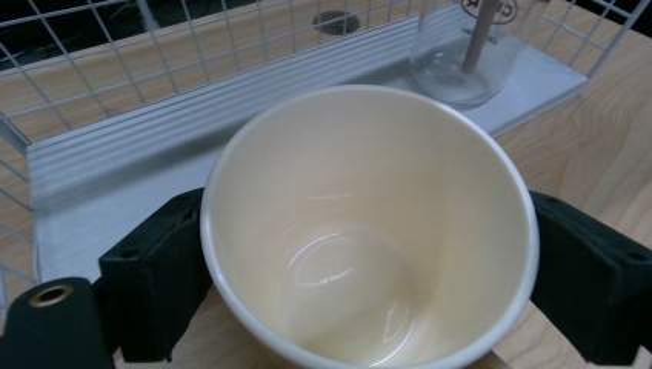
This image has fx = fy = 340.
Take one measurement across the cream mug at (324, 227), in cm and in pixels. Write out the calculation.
Physical size ≈ 7.8 cm
Opposite edges: (202, 229), (535, 225)
Size in the image = √((535 − 202)² + (229 − 225)²) = 333 px
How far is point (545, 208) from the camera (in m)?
0.081
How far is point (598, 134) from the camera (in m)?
0.253
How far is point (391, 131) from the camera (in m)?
0.113
